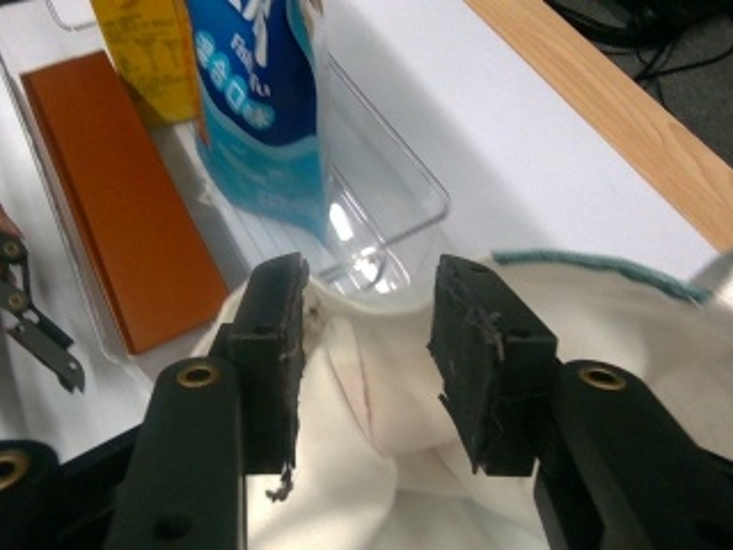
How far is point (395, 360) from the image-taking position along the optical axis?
176 mm

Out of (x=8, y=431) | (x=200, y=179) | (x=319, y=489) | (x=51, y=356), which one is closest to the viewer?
(x=319, y=489)

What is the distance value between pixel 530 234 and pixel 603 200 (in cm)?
6.0

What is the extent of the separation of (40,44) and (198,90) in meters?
0.207

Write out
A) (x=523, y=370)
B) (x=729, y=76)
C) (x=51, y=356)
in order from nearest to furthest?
(x=523, y=370) → (x=51, y=356) → (x=729, y=76)

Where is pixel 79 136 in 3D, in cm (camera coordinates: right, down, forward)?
(-14.4, -7.0, 23.6)

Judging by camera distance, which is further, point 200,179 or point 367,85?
point 367,85

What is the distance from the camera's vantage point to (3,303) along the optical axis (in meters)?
0.192

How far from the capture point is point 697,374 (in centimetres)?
15.4

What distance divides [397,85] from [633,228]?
0.609 feet

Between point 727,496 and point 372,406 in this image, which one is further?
point 372,406

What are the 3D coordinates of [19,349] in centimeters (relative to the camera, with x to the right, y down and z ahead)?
(-18.4, 3.9, 24.6)

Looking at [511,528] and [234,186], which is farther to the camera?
[234,186]

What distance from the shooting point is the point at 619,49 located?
4.736 feet

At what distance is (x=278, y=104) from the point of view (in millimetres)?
193

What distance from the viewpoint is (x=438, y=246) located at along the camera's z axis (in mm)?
306

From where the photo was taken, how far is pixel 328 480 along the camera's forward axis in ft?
0.543

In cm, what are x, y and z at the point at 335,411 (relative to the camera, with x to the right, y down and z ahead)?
(-1.1, 4.6, 16.8)

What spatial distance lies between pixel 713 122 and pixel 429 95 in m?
1.301

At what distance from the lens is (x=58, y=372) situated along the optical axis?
20.1 cm

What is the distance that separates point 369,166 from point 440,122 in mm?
66

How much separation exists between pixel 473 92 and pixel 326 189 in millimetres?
187

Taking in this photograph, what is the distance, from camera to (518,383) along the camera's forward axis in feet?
0.252
